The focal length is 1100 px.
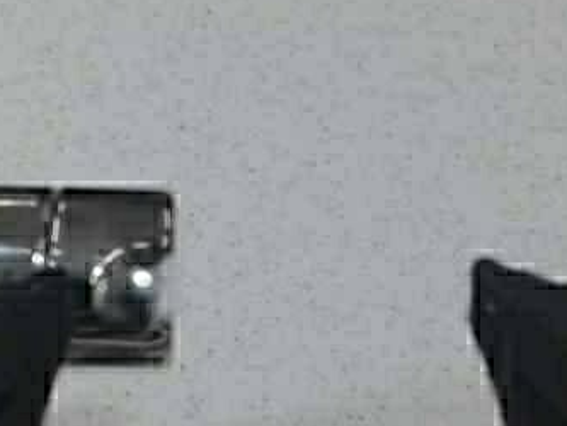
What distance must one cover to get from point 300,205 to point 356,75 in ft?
0.237

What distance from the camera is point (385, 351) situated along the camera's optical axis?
41.3 cm

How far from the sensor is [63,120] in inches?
18.31

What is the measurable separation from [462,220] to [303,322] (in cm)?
8.0

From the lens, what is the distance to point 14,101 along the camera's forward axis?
0.467 m

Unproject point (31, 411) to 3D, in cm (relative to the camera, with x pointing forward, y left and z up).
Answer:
(12.2, 2.8, -2.2)

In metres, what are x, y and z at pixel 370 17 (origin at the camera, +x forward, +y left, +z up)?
(0.501, -0.039, 0.089)

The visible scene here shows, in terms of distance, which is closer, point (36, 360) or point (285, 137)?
point (36, 360)

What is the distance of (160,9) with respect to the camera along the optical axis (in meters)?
0.501

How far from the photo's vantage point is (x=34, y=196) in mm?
214

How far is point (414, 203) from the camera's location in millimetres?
449

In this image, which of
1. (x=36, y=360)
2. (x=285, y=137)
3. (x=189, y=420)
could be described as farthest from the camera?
(x=285, y=137)

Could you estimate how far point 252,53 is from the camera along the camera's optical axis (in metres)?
0.488

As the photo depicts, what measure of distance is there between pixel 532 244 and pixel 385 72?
10.3 cm

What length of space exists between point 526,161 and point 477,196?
0.029 metres

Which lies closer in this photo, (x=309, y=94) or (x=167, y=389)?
(x=167, y=389)

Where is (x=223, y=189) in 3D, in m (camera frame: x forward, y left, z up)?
(0.450, 0.024, 0.009)

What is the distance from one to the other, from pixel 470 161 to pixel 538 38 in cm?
7.7

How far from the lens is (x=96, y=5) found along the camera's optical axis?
1.638ft

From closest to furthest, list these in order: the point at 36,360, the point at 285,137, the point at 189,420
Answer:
the point at 36,360 → the point at 189,420 → the point at 285,137

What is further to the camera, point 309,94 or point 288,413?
point 309,94

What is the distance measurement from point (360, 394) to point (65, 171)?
15.2 centimetres

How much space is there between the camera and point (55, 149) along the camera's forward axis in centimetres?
45.6
